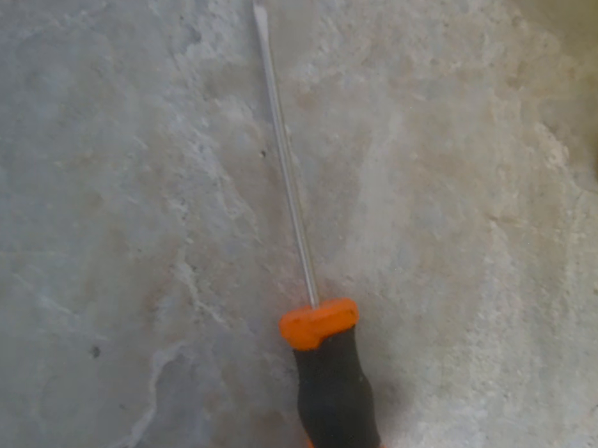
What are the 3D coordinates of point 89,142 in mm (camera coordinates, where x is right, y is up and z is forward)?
(-49, 17, 109)

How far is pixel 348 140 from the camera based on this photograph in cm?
11.6

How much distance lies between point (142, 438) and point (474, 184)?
108 millimetres

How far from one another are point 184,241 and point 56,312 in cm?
3.3

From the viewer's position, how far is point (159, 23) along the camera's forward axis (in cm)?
11.1

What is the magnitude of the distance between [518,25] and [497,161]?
0.121 feet

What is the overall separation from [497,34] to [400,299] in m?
0.076

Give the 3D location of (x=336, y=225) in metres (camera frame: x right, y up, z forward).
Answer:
(0.011, -0.001, 0.115)

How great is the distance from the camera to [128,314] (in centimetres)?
10.8

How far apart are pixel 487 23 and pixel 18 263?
0.440 ft

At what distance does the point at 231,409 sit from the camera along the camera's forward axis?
111 millimetres

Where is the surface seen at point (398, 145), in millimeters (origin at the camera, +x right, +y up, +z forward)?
(28, 20, 117)

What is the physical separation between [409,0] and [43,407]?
13.4cm

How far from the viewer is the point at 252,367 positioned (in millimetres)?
112

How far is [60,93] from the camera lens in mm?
108

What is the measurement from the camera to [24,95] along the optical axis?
0.107 meters

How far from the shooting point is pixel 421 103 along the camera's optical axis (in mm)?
118

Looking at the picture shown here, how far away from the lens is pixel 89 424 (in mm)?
107
